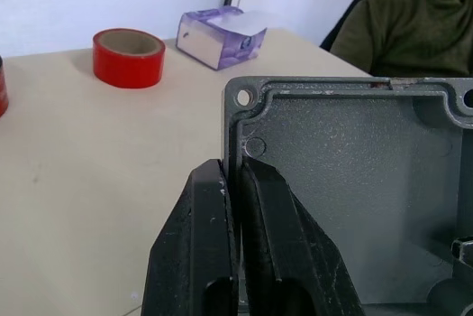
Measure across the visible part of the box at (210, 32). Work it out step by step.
Real size ~ 14.6 cm
Endpoints: (181, 22), (259, 50)
Size in pixels = sqrt((259 - 181)**2 + (50 - 22)**2) = 83 px
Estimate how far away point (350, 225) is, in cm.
10.7
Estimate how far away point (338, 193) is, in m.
0.106
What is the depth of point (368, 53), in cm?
94.4
